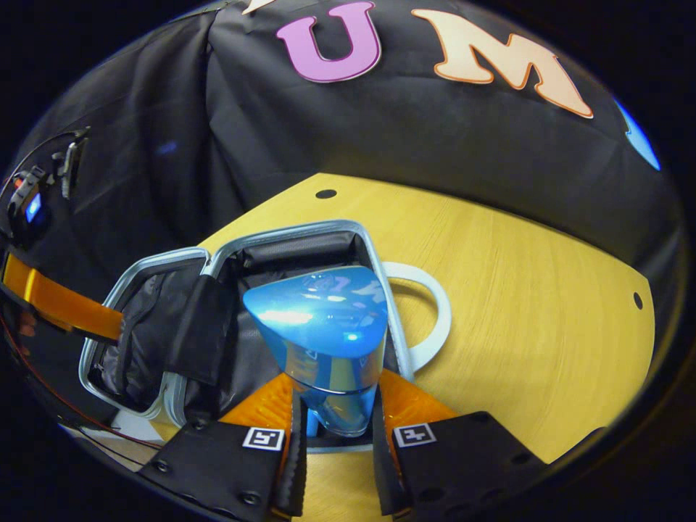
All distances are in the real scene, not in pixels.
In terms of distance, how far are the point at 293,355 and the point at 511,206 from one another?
0.587 m

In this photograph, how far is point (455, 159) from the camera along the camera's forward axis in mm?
451

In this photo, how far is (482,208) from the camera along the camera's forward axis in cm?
48.4

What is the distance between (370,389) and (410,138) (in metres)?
0.570

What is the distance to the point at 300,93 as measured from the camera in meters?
0.497

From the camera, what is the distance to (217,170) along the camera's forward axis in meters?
0.810

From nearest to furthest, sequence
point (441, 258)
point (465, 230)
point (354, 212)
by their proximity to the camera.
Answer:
1. point (441, 258)
2. point (465, 230)
3. point (354, 212)

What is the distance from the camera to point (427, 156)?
0.487 m

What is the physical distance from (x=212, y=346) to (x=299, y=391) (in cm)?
17.6

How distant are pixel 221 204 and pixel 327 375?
1.043 meters

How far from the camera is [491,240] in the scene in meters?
0.393

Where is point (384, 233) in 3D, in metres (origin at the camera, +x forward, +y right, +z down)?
(0.438, 0.070, -0.059)

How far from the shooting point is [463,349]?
0.238 meters

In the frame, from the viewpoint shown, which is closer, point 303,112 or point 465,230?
point 465,230

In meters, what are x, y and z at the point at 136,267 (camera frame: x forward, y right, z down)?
(0.297, -0.386, 0.010)

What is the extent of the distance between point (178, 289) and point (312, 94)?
630 millimetres

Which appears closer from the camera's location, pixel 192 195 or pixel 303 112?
pixel 303 112

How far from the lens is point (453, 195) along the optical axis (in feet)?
1.724

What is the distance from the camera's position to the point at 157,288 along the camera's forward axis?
288 millimetres

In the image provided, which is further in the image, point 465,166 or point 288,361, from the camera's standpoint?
point 465,166

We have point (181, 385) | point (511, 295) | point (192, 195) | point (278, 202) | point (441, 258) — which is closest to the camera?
point (181, 385)

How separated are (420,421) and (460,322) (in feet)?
0.765

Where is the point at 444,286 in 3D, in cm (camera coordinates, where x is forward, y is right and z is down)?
(32.2, 14.3, 4.1)
